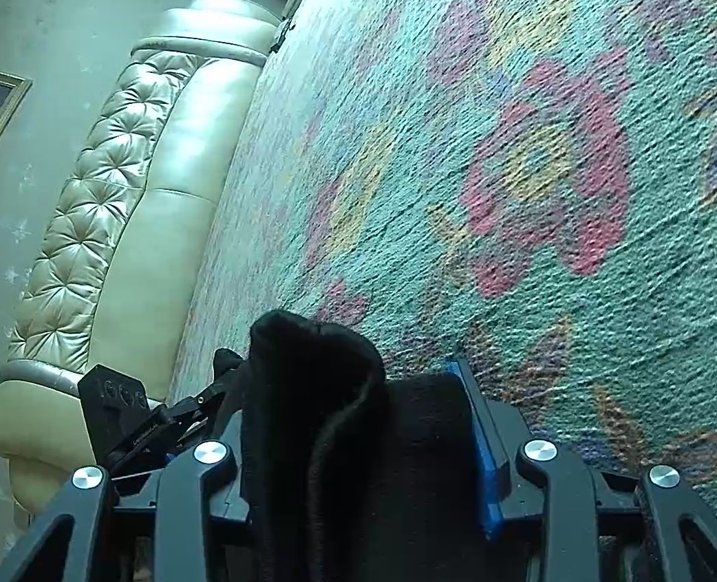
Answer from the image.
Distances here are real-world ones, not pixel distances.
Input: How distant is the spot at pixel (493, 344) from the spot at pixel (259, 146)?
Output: about 33.1 inches
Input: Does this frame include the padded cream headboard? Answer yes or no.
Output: yes
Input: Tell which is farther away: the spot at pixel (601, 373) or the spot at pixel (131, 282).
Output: the spot at pixel (131, 282)
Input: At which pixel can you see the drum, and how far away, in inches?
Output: This photo doesn't show any drum.
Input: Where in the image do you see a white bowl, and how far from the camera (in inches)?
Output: I don't see any white bowl in this image.
